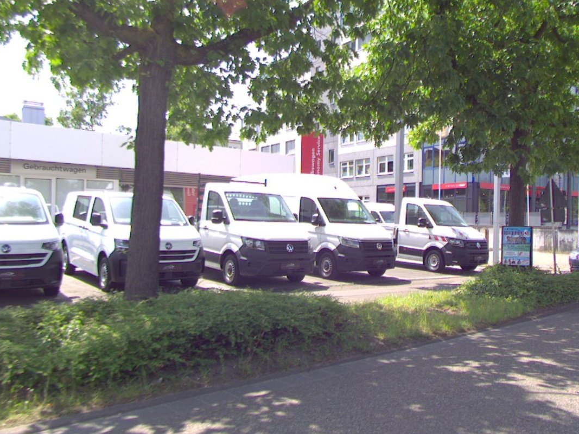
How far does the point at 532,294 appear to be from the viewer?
10.1m

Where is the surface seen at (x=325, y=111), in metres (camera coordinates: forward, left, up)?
(9.71, -0.67, 1.82)

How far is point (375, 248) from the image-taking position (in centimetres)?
1383

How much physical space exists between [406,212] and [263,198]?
5.77 meters

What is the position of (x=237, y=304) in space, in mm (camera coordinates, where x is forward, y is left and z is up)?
(6219, 593, -970)

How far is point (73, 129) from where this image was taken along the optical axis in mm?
18951

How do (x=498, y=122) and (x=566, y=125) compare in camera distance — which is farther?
(x=566, y=125)

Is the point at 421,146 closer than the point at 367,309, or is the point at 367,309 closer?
the point at 367,309

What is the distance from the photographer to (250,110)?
25.1 ft

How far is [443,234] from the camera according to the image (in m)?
16.6

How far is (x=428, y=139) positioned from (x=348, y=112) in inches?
309

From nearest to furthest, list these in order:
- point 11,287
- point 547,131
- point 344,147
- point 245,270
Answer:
point 11,287 < point 245,270 < point 547,131 < point 344,147

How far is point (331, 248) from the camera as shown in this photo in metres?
13.8

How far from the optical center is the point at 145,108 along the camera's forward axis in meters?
6.83

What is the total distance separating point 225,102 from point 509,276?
267 inches

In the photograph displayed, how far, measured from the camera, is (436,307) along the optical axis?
9.31 m

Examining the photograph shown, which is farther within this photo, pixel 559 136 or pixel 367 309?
pixel 559 136

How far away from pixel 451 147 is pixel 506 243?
2914 mm

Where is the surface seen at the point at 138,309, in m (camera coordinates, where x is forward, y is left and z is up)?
(5.99, 1.65, -0.98)

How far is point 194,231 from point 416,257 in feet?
28.3

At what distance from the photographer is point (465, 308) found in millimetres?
9167

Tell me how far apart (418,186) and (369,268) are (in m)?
34.9

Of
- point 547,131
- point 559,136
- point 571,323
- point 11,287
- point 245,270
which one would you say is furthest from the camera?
point 559,136
